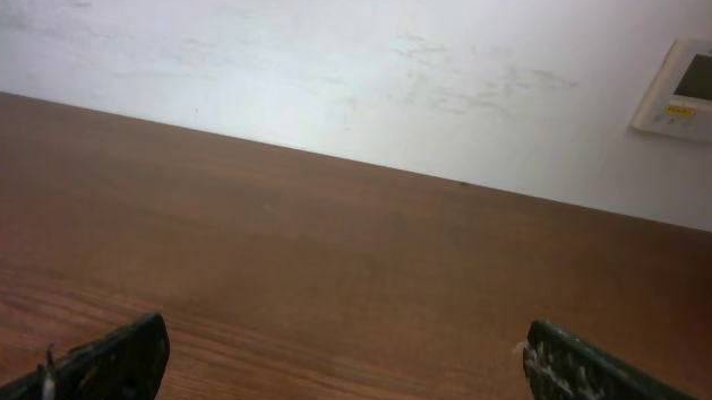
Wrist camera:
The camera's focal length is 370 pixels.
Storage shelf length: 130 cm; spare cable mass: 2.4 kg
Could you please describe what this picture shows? A mostly bare brown wooden surface sits in front of a scuffed white wall, with dark gripper fingertips at the bottom corners and part of a white device with a dark screen at the right.
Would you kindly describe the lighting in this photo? The lighting is rather dim, with the brown surface looking darker than the pale background.
How far do you reckon the point at 679,89 is from pixel 635,75? 61 millimetres
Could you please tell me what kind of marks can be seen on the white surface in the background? Faint greyish scuffs or smudges
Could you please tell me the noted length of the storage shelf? 130 cm
Find the distance between pixel 95,112 and the camera. 645 millimetres
What is the distance between the camera and pixel 376,228? 461 millimetres
